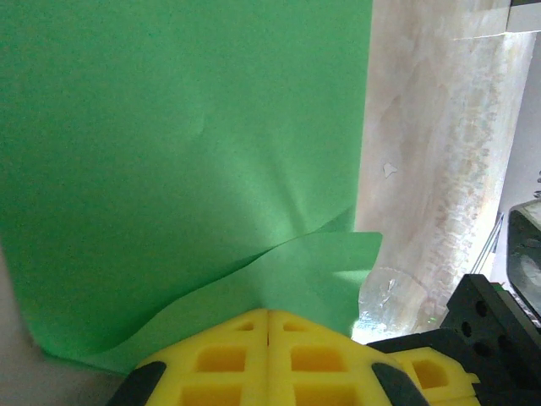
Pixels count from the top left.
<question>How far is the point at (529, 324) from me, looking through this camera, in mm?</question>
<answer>131</answer>
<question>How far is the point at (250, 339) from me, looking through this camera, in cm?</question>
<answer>7.3</answer>
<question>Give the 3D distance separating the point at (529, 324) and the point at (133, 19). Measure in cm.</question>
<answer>16.7</answer>
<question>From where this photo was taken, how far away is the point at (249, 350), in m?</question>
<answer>0.069</answer>
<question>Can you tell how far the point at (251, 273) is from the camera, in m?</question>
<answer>0.086</answer>
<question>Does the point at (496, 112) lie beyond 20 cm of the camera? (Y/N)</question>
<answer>Y</answer>
